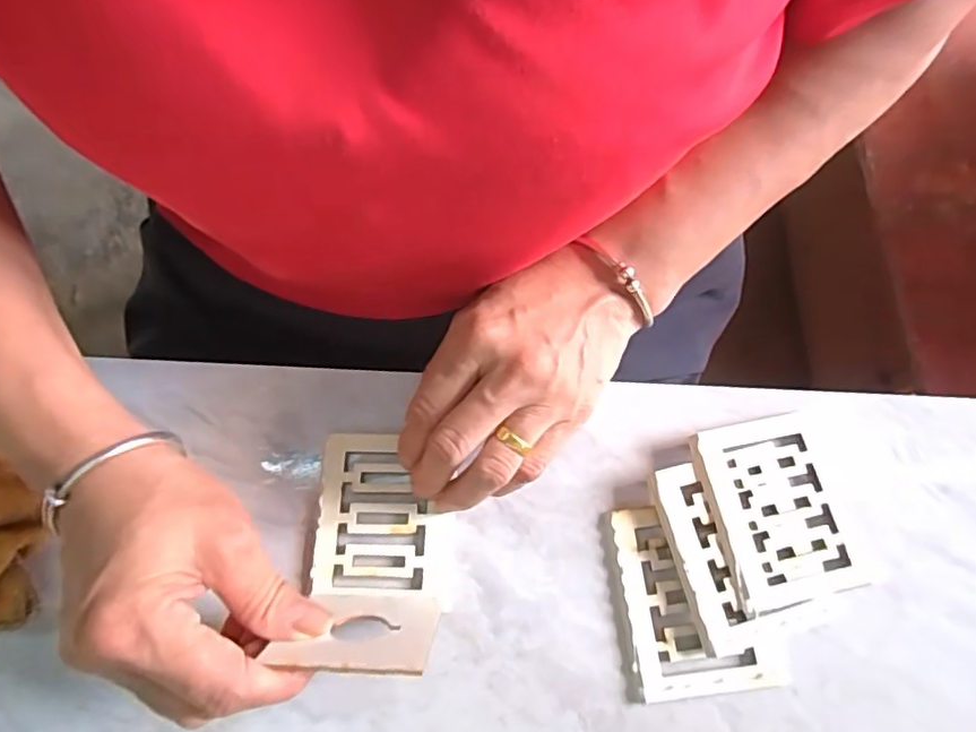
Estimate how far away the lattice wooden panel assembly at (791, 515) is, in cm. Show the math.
Edge pixels: (750, 420), (809, 603)
Real span ≈ 8.9 cm
Span in the image = sqrt((809 - 750)^2 + (603 - 420)^2) = 192 px
Focal length ≈ 630 px
Depth = focal length * real span / span in the image = 630 * 8.9 / 192 = 29.2 cm
